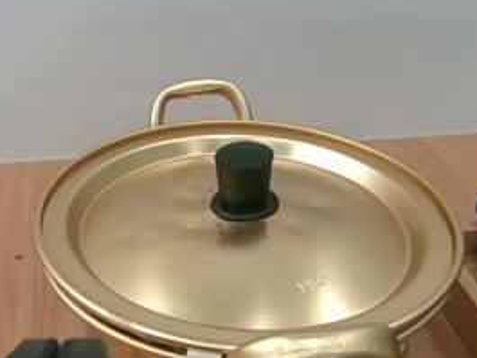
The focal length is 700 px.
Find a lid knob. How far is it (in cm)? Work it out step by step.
Pixel: (243, 198)
Opposite edges: (244, 141), (244, 220)
Span in the image = 220 - 141 = 79 px
Real span: about 3.1 cm
Distance from the camera = focal length * real span / span in the image = 700 * 3.1 / 79 = 27.5 cm
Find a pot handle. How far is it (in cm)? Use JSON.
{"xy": [279, 355], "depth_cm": 20.0}
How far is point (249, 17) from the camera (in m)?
0.45
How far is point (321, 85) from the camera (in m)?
0.48
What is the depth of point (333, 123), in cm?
49.8
